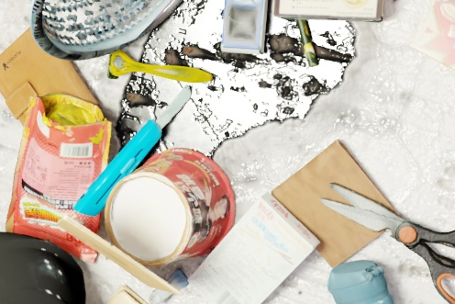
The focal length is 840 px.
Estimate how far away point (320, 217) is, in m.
0.944
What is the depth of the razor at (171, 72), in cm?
100.5
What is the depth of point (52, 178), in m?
1.018
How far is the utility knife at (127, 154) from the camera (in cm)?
101.5
